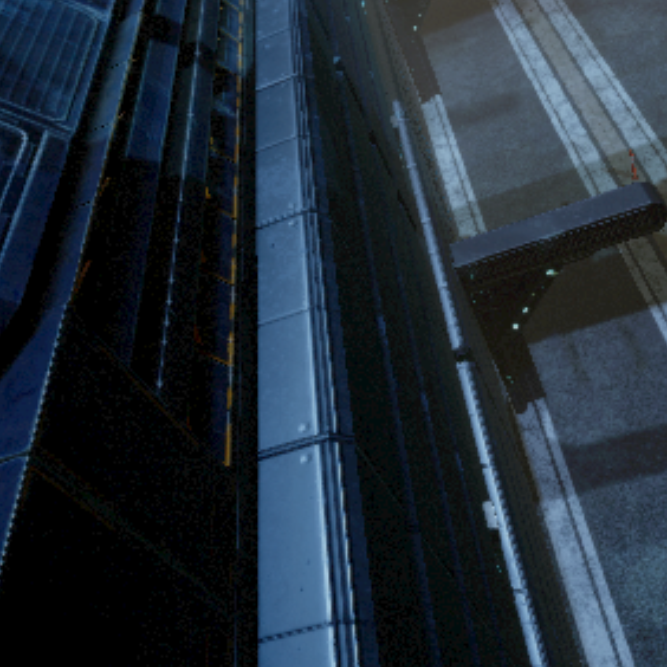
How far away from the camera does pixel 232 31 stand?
17.6 feet

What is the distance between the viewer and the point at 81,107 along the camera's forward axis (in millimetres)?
2952

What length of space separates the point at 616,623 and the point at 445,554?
10.7 metres

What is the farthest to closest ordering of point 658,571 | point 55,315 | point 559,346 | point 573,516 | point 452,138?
point 452,138, point 559,346, point 573,516, point 658,571, point 55,315

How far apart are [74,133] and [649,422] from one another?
14789mm

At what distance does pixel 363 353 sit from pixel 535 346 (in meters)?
14.1

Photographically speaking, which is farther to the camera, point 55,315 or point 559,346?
point 559,346

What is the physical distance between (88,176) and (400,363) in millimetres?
2811

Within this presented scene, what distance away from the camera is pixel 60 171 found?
106 inches

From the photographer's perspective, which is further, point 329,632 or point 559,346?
point 559,346

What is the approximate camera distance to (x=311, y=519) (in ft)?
10.4

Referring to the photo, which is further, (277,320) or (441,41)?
(441,41)

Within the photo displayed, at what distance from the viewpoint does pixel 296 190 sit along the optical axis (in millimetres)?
4466

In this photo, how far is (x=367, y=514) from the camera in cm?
327

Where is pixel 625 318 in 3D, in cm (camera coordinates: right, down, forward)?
(648, -46, 1698)

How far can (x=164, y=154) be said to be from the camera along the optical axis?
3.77 metres

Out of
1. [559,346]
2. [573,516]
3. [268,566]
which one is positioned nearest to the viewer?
[268,566]

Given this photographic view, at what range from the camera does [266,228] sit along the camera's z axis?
4364mm

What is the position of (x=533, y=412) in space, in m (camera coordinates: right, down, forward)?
(4.23, 1.54, 16.57)

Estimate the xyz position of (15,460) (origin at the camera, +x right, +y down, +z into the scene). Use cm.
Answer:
(-82, 31, 203)

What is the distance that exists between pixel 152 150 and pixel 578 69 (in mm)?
22125

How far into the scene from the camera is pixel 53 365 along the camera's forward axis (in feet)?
7.25

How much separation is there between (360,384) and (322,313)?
40cm
